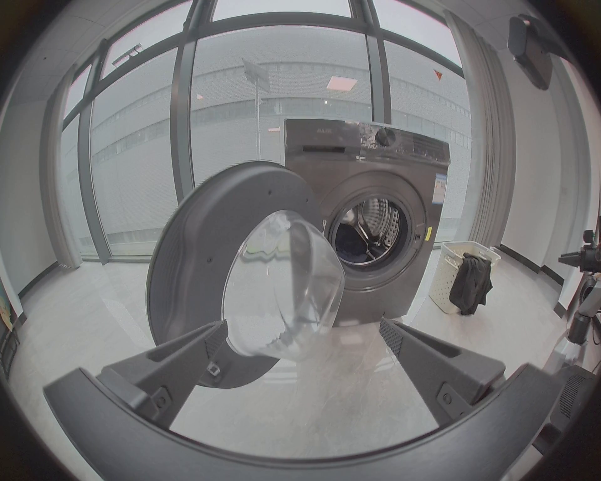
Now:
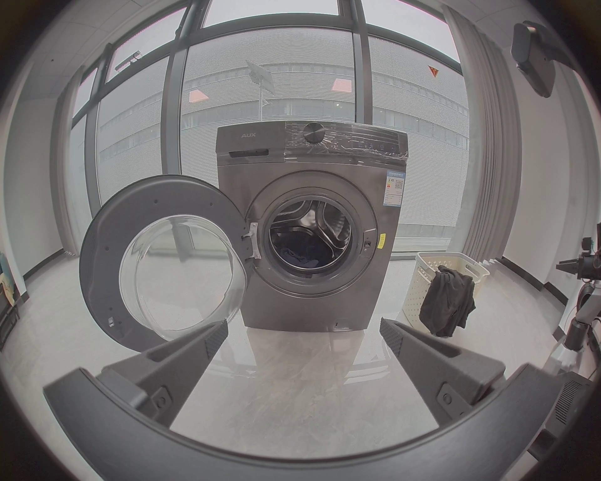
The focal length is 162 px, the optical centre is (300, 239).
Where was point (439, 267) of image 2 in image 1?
[464, 254]
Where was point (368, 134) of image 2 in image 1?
[423, 141]
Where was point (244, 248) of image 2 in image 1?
hidden
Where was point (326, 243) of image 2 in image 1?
[363, 238]
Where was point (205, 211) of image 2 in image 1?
[302, 208]
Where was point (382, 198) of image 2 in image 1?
[432, 197]
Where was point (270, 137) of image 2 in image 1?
[346, 135]
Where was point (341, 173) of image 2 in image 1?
[404, 174]
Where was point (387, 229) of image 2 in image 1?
[433, 223]
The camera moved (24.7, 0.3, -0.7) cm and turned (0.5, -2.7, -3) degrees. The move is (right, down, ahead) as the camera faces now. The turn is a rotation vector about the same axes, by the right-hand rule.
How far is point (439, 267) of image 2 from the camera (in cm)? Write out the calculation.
Same point in image 1: (464, 254)
Lens distortion: too large to triangulate
Depth by eye ≈ 55.8 cm
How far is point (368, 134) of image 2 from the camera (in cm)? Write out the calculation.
Same point in image 1: (423, 141)
Lens distortion: too large to triangulate
Depth by eye ≈ 39.2 cm
